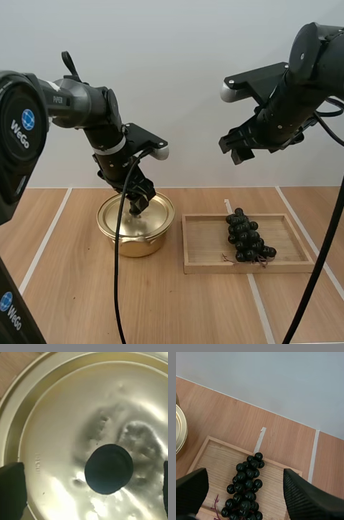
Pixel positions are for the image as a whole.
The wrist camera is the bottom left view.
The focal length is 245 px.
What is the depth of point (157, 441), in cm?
15.4
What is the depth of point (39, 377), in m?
0.164
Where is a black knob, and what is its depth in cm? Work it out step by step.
Pixel: (108, 468)
Edge pixels: (92, 453), (124, 485)
Span in pixels = √((124 - 92)² + (485 - 453)²) = 45 px
Real span ≈ 2.5 cm
Distance from the camera = focal length · real span / span in pixels = 245 · 2.5 / 45 = 13.6 cm
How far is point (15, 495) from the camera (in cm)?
10.5
